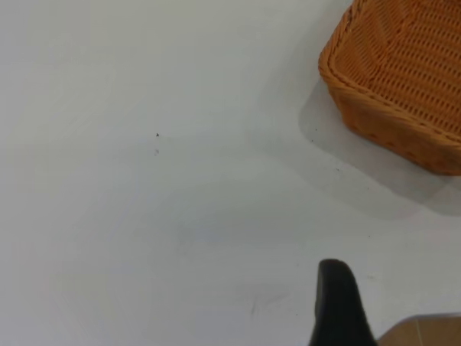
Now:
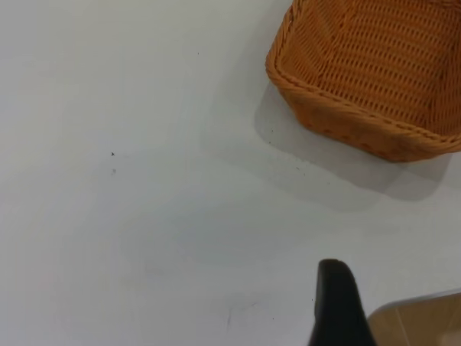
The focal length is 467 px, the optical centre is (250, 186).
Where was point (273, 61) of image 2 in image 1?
[326, 59]
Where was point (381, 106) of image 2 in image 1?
[431, 117]
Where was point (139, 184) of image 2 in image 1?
[180, 167]
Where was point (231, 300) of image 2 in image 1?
[257, 291]
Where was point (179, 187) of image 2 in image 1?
[218, 174]
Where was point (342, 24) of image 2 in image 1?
[399, 30]
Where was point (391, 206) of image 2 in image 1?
[430, 218]
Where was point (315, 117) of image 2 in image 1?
[362, 120]
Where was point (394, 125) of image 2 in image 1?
[444, 135]
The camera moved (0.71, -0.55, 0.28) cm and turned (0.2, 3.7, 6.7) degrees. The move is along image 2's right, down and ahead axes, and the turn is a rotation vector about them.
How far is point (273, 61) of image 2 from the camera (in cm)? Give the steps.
Same point in image 1: (326, 59)
Lens distortion: small
Corrected for the turn = (326, 59) rotated by (-0.2, -3.7, -6.7) degrees = (280, 55)
Disparity in x = 280 - 273 = 7 px, too small to triangulate
Estimated depth ≈ 42.3 cm
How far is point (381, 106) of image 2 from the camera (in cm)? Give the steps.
Same point in image 1: (431, 117)
Lens distortion: small
Corrected for the turn = (431, 117) rotated by (-0.2, -3.7, -6.7) degrees = (388, 102)
Disparity in x = 388 - 381 = 7 px, too small to triangulate
Estimated depth ≈ 50.5 cm
